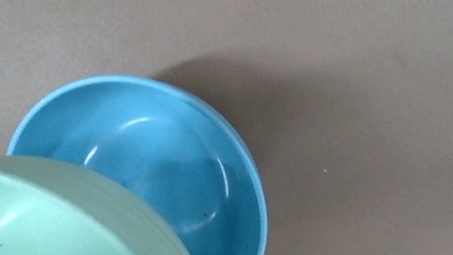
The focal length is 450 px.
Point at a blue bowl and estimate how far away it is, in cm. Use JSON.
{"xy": [144, 133], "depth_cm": 24.7}
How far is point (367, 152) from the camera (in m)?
0.235
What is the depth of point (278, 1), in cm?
22.0
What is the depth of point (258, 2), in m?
0.222
